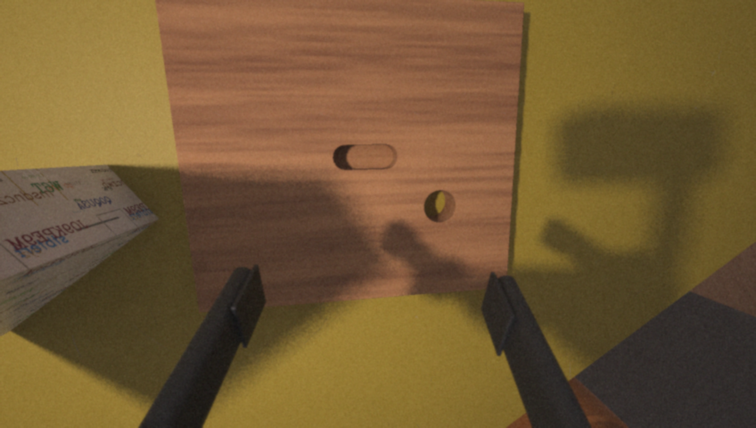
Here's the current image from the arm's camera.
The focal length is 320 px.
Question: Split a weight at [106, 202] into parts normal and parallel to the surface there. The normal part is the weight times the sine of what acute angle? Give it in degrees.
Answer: approximately 0°

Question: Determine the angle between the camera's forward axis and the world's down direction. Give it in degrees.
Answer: approximately 14°

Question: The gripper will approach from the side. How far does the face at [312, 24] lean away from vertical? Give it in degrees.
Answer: approximately 90°

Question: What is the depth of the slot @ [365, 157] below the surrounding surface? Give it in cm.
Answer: approximately 1.5 centimeters

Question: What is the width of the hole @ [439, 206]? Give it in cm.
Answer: approximately 2.1 centimeters

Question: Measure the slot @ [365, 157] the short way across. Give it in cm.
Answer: approximately 1.5 centimeters

